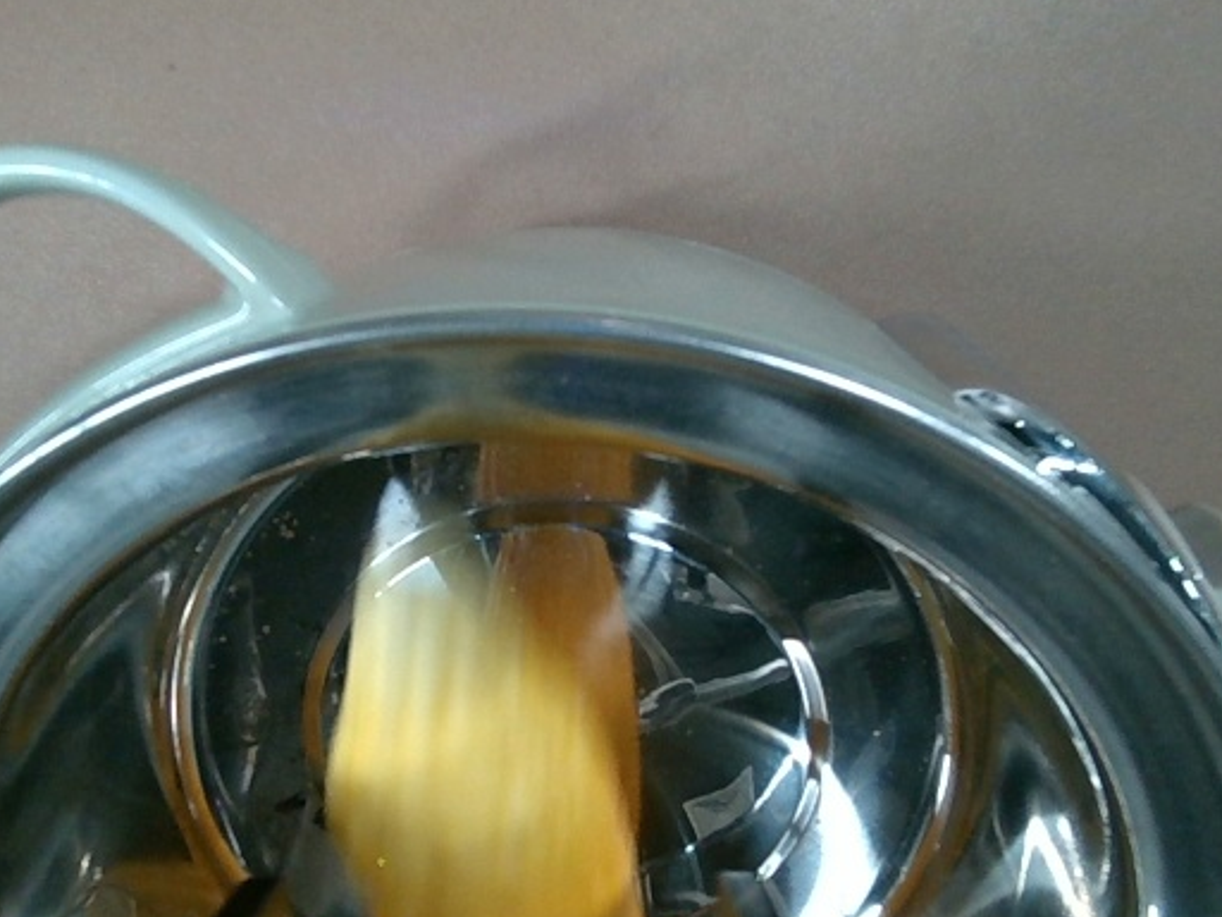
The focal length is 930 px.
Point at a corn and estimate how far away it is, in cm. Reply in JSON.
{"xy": [492, 801], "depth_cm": 15.2}
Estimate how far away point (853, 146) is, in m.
0.21
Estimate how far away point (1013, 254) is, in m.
0.22
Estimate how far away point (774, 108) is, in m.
0.21
